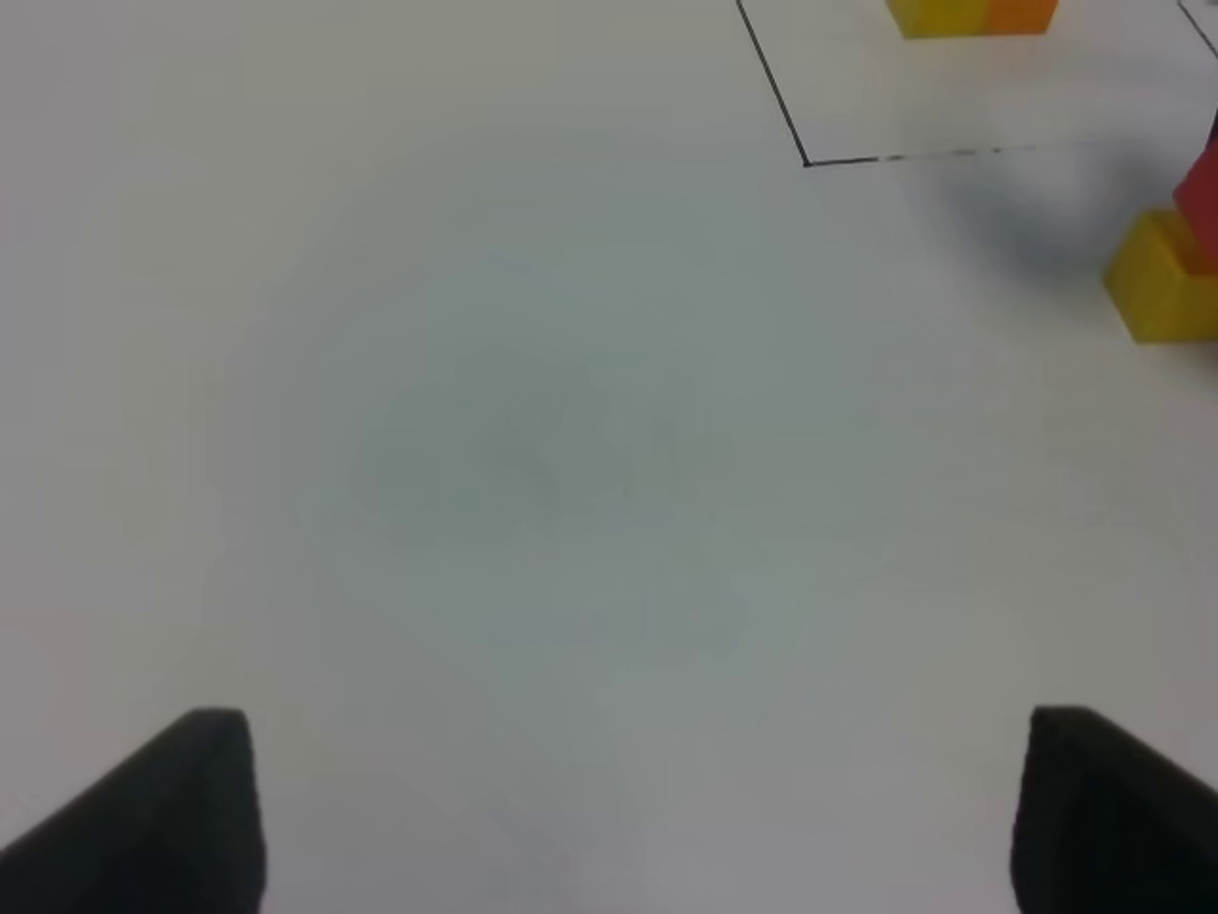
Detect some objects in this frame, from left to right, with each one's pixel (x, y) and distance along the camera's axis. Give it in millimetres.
yellow block: [1161, 284], 439 mm
red block: [1196, 198], 424 mm

